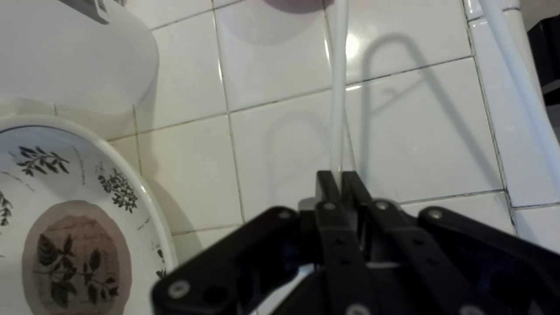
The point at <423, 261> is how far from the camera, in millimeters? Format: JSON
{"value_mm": 89}

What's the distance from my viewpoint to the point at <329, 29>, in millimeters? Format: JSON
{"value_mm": 307}

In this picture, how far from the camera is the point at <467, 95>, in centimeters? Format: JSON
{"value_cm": 27.0}

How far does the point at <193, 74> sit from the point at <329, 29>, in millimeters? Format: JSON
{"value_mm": 151}

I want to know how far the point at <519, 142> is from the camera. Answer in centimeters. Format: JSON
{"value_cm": 25.8}

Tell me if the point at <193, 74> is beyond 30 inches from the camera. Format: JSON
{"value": false}

